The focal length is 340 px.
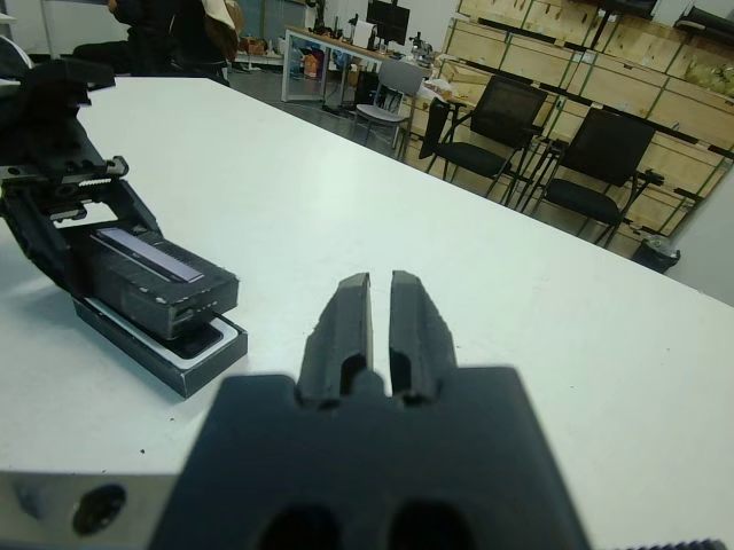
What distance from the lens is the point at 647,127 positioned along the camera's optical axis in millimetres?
2031

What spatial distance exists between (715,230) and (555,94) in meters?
1.355

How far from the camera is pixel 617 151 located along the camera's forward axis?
212.4 centimetres

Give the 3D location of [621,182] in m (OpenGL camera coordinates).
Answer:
(1.556, 0.716, -2.173)

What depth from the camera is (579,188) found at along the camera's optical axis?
229.2 cm

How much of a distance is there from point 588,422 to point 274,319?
264 mm

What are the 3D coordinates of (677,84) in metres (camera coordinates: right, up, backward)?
(1.795, 1.264, -1.980)

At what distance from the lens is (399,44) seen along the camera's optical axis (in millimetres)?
3665

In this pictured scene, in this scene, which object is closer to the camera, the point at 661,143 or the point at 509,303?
the point at 509,303

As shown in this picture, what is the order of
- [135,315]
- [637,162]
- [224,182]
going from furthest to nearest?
[637,162] → [224,182] → [135,315]

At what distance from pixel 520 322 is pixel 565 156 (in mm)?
2383

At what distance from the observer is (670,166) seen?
2.135 metres

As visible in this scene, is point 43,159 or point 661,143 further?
point 661,143

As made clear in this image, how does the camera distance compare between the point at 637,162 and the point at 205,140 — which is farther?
the point at 637,162

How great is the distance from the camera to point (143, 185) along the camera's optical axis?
38.6 cm

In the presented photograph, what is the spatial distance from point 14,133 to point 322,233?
0.255 m

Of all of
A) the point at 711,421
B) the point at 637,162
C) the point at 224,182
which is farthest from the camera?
the point at 637,162

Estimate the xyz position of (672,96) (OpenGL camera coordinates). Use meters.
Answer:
(1.785, 1.200, -2.009)

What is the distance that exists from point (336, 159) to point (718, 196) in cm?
261.8

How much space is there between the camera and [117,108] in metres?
0.545

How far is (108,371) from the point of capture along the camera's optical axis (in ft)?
0.680

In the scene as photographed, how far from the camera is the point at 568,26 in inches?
93.49

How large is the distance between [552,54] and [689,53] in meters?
0.849
